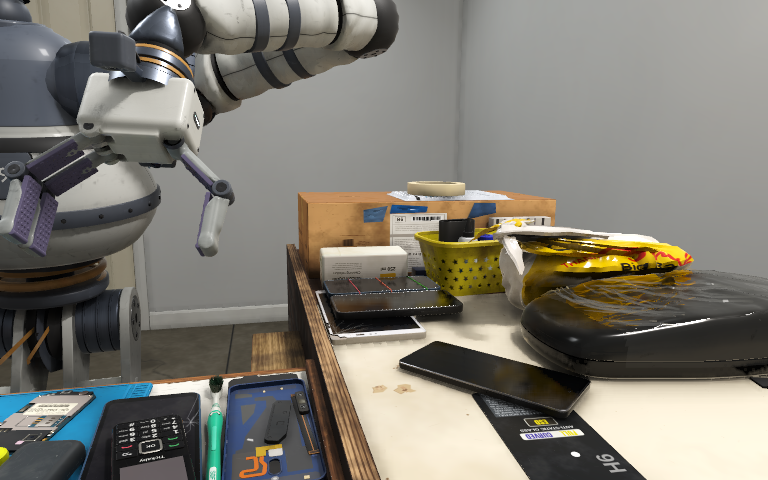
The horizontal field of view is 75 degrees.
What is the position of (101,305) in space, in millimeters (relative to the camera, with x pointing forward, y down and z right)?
(800, 104, -449)

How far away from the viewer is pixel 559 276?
587 mm

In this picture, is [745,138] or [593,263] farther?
[745,138]

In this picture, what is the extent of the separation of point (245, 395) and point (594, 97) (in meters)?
1.73

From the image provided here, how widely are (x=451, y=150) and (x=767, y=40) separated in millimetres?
1934

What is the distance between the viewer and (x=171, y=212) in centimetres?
274.0

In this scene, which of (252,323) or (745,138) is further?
(252,323)

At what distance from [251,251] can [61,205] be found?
2.23 m

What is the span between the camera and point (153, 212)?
0.81 metres

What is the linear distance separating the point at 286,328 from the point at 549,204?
2187 millimetres

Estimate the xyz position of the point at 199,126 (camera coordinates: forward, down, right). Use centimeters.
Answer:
(43.7, -9.9, -16.0)

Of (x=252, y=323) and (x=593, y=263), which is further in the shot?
(x=252, y=323)

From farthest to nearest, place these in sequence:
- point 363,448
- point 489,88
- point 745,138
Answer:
point 489,88 > point 745,138 > point 363,448

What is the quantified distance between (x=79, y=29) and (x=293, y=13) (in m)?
2.57

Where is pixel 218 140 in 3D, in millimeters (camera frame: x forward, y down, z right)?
(2735, -540, -899)

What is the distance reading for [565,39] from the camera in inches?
77.24

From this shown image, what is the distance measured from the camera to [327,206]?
2.677 feet

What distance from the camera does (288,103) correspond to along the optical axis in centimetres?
278.8

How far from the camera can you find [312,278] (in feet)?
2.73

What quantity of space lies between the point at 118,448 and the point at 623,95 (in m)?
1.75

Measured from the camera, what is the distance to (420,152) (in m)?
3.01

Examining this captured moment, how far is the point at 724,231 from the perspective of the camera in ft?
4.30

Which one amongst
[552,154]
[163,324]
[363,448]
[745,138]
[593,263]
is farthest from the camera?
[163,324]
